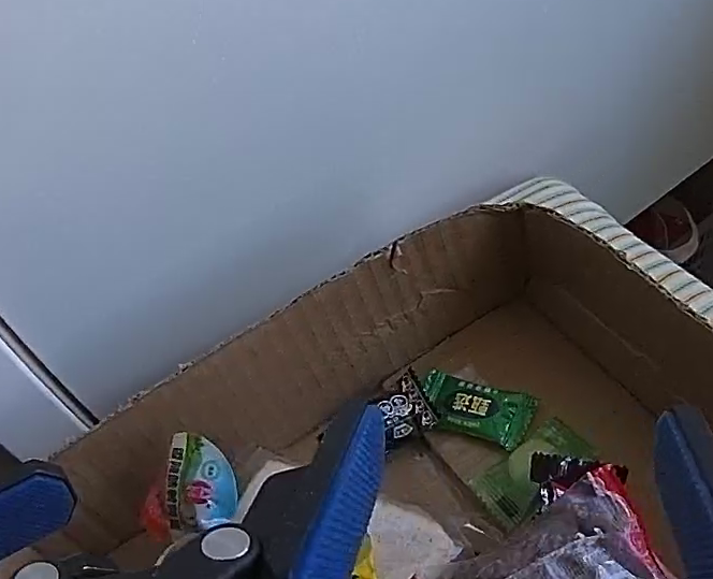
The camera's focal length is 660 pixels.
What is the distance between the camera and the green packet at <480, 407>? Say it as you would aloud.
Twenty-six centimetres
Give me the range from the camera to the point at <303, 381>. Say it as you would aloud.
Twenty-seven centimetres
If I'm looking through this camera, how far away is the point at <708, 353>? Say it as you would aloud.
Twenty centimetres
